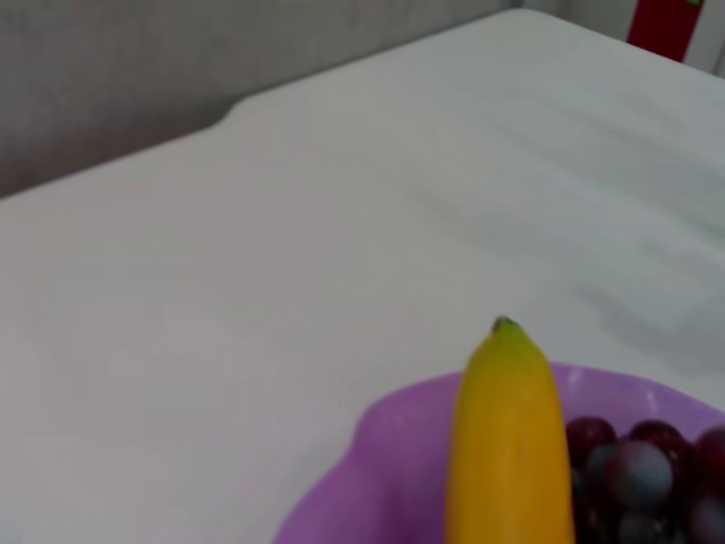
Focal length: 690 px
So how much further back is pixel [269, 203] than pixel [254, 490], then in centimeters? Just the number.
16.4

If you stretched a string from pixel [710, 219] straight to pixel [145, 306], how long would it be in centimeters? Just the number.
38.8

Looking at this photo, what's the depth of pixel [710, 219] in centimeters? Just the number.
49.3

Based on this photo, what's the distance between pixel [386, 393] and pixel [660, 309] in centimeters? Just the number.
18.3

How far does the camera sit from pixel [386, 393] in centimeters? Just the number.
36.3

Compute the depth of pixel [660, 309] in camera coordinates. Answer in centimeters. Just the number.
42.1

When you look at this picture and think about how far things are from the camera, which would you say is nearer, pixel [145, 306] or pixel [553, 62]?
pixel [145, 306]

